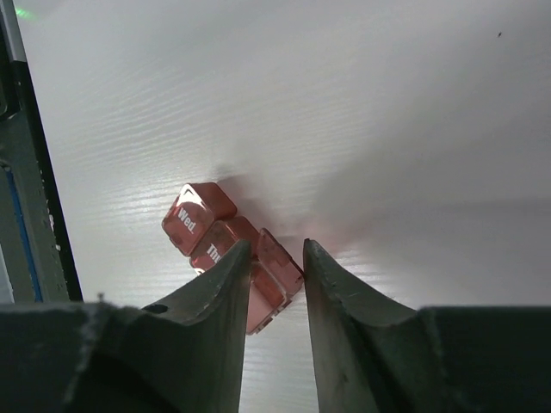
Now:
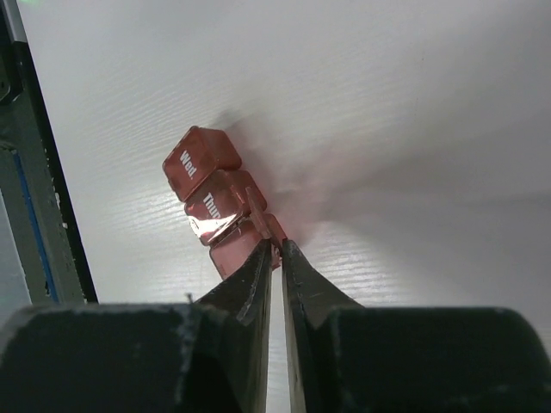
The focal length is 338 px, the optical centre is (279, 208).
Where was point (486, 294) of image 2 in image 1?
hidden
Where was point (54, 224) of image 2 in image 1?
[46, 244]
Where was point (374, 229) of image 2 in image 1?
hidden
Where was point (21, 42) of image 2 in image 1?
[20, 62]
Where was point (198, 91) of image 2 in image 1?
[200, 141]
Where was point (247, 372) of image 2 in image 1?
on the gripper
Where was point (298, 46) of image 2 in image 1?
[299, 116]
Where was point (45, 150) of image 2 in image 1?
[40, 171]
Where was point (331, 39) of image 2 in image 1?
[331, 115]
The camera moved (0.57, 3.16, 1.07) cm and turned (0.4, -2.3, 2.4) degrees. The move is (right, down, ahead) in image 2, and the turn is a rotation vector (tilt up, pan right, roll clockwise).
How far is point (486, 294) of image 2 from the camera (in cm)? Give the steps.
In image 1: hidden, so can't triangulate
Estimated depth ~ 13.6 cm
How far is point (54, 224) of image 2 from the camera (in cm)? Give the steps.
In image 1: (46, 244)
Lens distortion: small
With the camera's turn undone = (46, 244) rotated by (-0.4, 2.3, -2.4) degrees = (67, 255)
Parallax in y = 255 - 224 = 31 px
Pixels from centre = 255 - 208 = 47 px
Depth = (focal length * move down - pixels from centre * move ahead) / parallax = (338 * 3.16 - 47 * 1.07) / 31 = (1068.08 - 50.29) / 31 = 1017.79 / 31 = 32.8 cm
